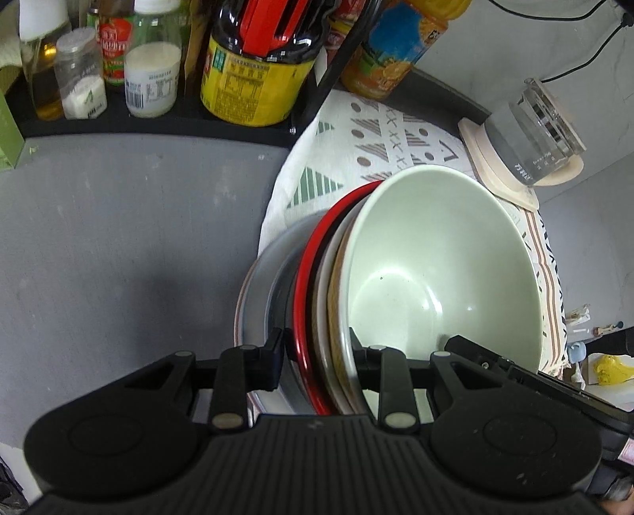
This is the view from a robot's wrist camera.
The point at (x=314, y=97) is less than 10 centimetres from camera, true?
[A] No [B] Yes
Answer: A
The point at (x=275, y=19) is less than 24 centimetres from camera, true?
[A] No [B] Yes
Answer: B
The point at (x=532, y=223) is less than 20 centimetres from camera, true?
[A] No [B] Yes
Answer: A
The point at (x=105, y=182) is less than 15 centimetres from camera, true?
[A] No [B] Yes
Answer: A
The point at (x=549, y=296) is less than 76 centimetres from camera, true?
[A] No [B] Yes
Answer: B
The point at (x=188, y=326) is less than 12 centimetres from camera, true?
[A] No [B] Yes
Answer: A
